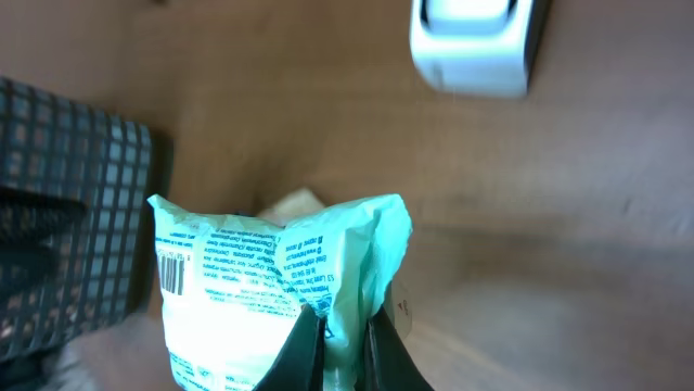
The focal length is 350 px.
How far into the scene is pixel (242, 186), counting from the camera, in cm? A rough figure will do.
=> around 50 cm
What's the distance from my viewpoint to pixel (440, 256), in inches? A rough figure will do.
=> around 12 in
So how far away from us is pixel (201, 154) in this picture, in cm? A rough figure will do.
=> around 57 cm
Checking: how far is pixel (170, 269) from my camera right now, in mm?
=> around 113 mm
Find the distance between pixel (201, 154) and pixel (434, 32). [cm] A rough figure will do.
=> around 43 cm
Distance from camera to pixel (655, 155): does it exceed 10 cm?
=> yes
